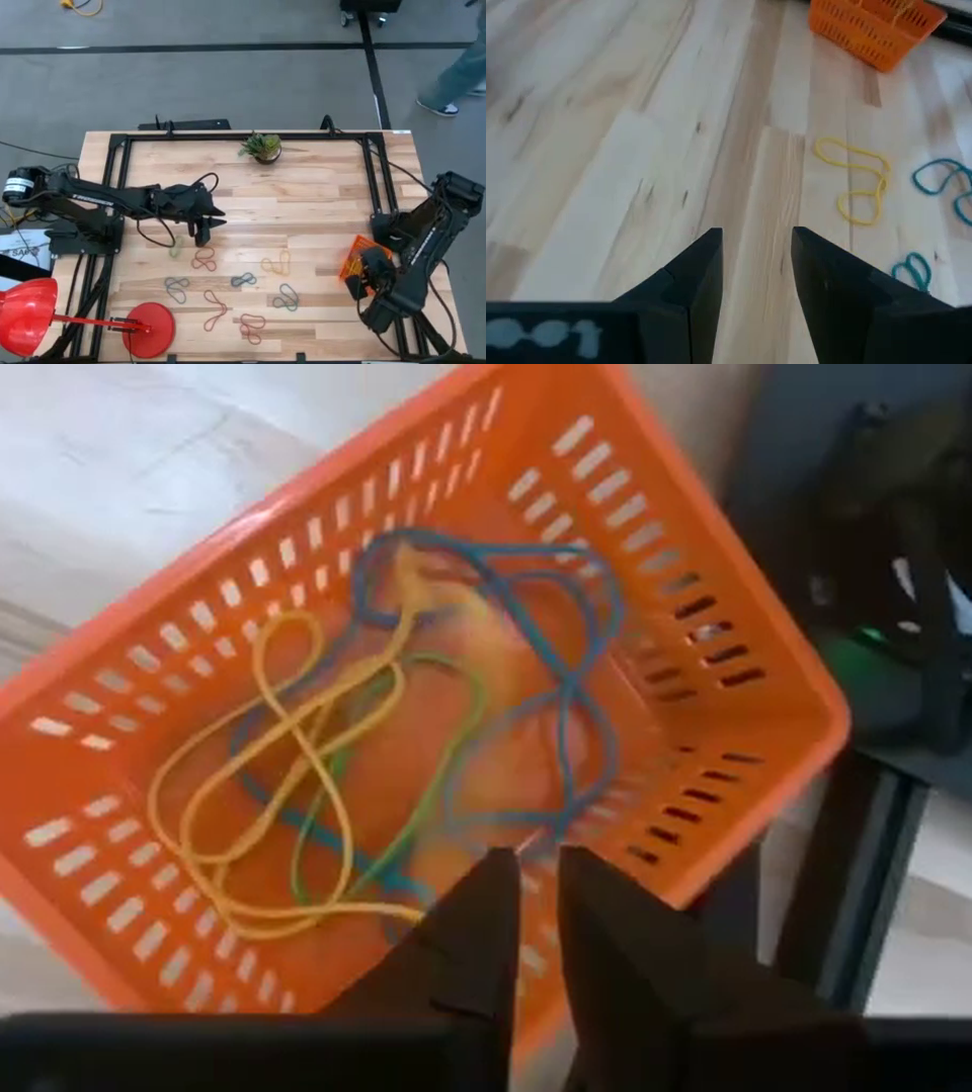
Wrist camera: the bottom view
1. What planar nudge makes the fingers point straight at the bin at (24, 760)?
Left 9.4 cm, then up 0.9 cm.
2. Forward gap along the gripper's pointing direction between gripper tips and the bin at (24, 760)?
~2.4 cm.
